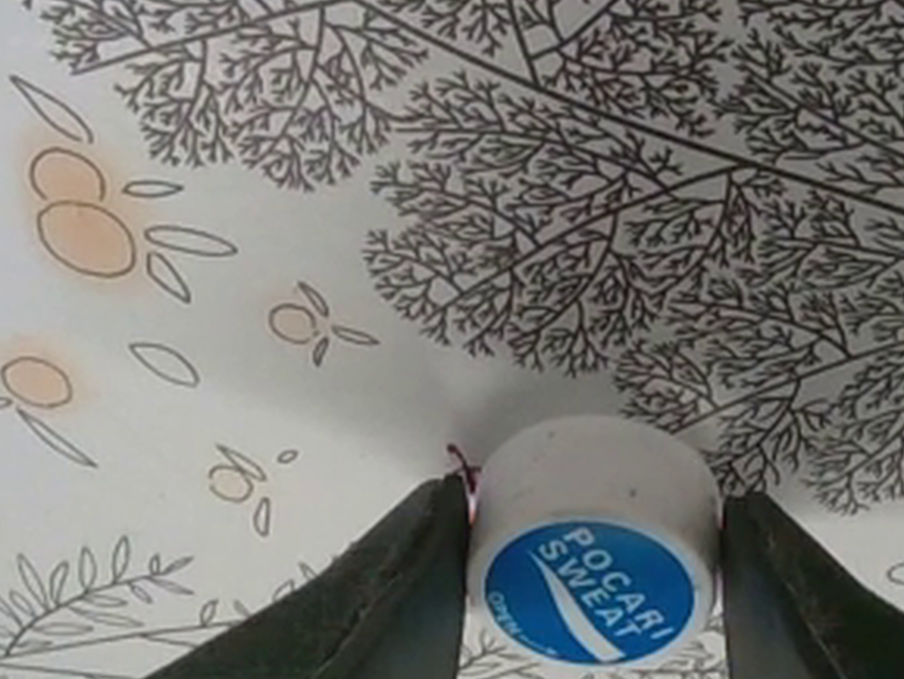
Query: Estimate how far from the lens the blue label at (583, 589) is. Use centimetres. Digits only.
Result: 13.9
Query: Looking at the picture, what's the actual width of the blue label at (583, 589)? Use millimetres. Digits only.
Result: 24
